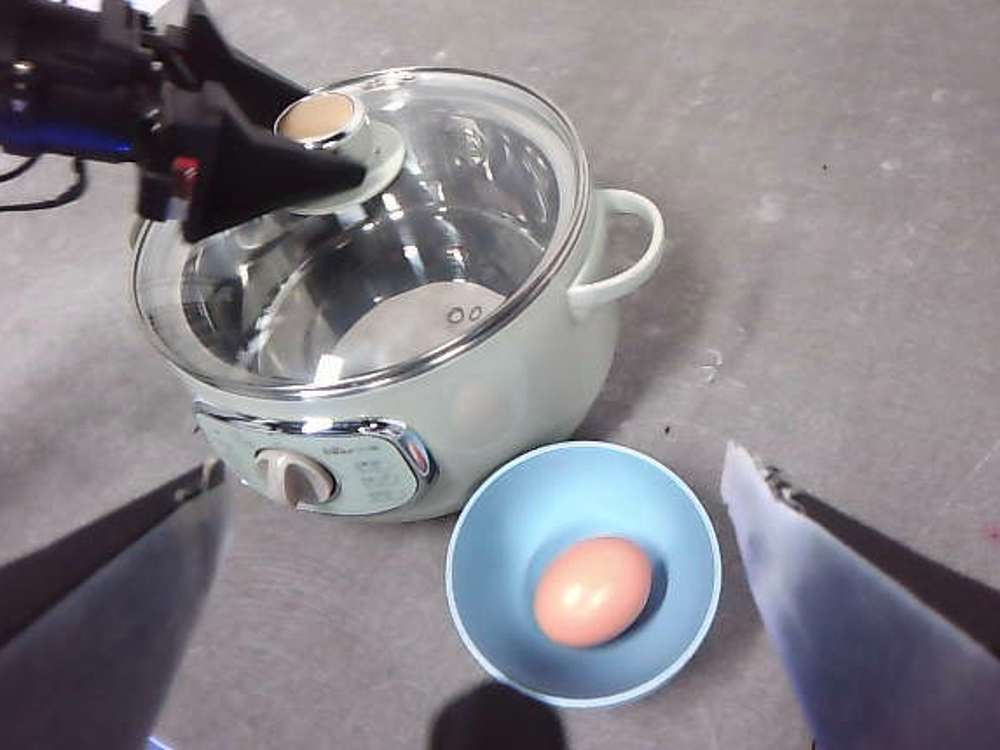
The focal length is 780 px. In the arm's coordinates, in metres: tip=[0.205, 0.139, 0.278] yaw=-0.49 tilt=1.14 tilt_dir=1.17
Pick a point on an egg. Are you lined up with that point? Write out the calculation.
Egg: pixel (592, 590)
Spot straight below the gripper: below the picture
Offset right in the picture ~ 0.010 m
Offset up in the picture ~ 0.087 m
Picture right, in the arm's axes = (cos(yaw), sin(yaw)) = (cos(-0.49), sin(-0.49)) = (0.882, -0.471)
Picture up, in the arm's axes = (-sin(yaw), cos(yaw)) = (0.471, 0.882)
Move = offset right * picture right + offset up * picture up = 0.010 * (0.882, -0.471) + 0.087 * (0.471, 0.882) = (0.050, 0.072) m
Goal = tip + move = (0.205, 0.139) + (0.050, 0.072) = (0.255, 0.211) m
Length of the move = sqrt(0.050**2 + 0.072**2) = 0.088 m
Lined up (within 0.02 m)? 0.088 >= 0.02, so no
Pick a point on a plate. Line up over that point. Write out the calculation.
Plate: pixel (489, 583)
Spot straight below the gripper: below the picture
Offset right in the picture ~ -0.039 m
Offset up in the picture ~ 0.101 m
Picture right, in the arm's axes = (cos(yaw), sin(yaw)) = (cos(-0.49), sin(-0.49)) = (0.882, -0.471)
Picture up, in the arm's axes = (-sin(yaw), cos(yaw)) = (0.471, 0.882)
Move = offset right * picture right + offset up * picture up = -0.039 * (0.882, -0.471) + 0.101 * (0.471, 0.882) = (0.013, 0.107) m
Goal = tip + move = (0.205, 0.139) + (0.013, 0.107) = (0.218, 0.246) m
Length of the move = sqrt(0.013**2 + 0.107**2) = 0.108 m
Already lined up (within 0.02 m)? 0.108 >= 0.02, so no
